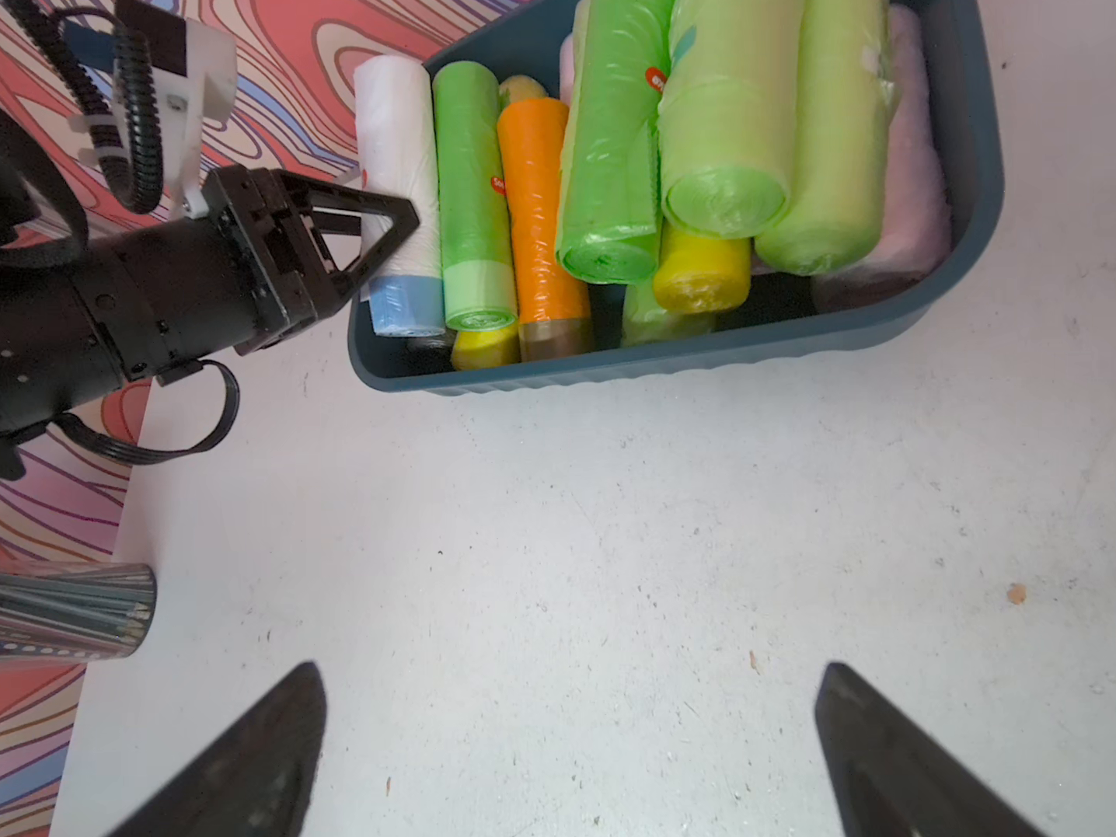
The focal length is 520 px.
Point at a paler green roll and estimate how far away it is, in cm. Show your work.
Pixel: (467, 106)
Edges: (440, 198), (503, 194)
Span in the image = √((503 - 440)² + (198 - 194)²) = 63 px
Actual span ≈ 3.8 cm
Depth = focal length × actual span / span in the image = 520 × 3.8 / 63 = 31.4 cm
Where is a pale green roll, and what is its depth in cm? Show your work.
Pixel: (737, 15)
Edges: (670, 78), (796, 86)
Span in the image = √((796 - 670)² + (86 - 78)²) = 126 px
Actual span ≈ 4.9 cm
Depth = focal length × actual span / span in the image = 520 × 4.9 / 126 = 20.2 cm
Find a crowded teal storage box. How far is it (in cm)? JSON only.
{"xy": [778, 326], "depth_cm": 21.6}
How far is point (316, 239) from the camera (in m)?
0.263
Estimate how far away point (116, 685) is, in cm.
51.0
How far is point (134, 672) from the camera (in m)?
0.504
